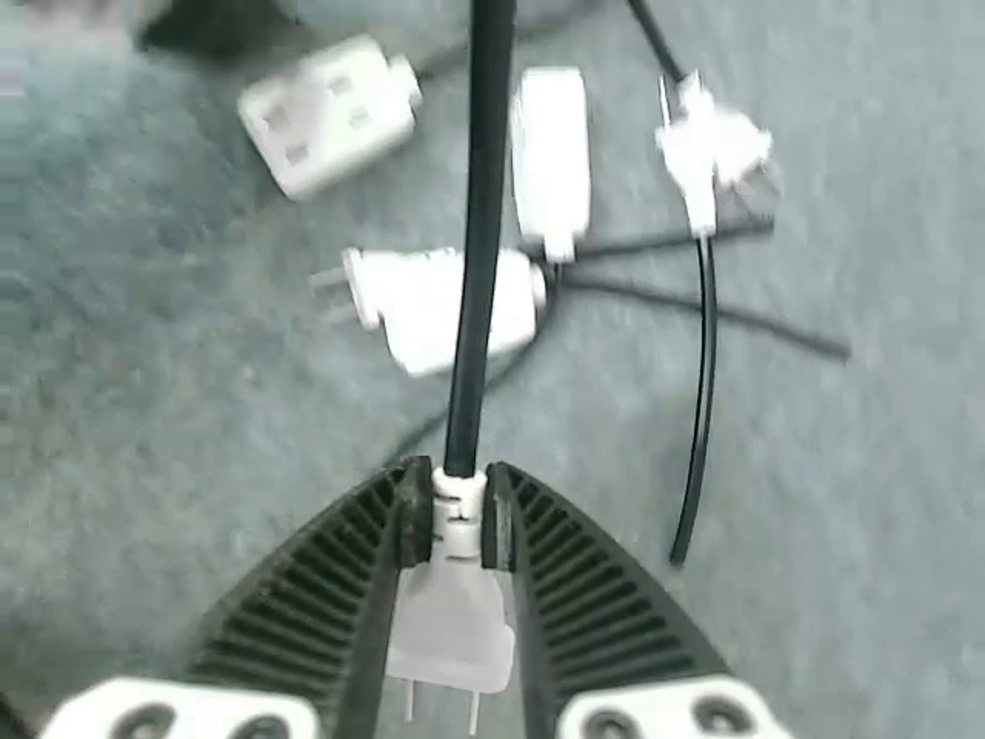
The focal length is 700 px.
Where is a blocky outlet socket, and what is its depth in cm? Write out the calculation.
Location: (331, 116)
Endpoints: (258, 152), (413, 69)
Apparent span = √((413 − 258)² + (152 − 69)²) = 176 px
Physical span ≈ 6.3 cm
Depth = focal length × physical span / apparent span = 700 × 6.3 / 176 = 25.1 cm
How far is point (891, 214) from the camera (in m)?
0.302
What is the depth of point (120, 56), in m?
0.234
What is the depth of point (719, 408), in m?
0.282
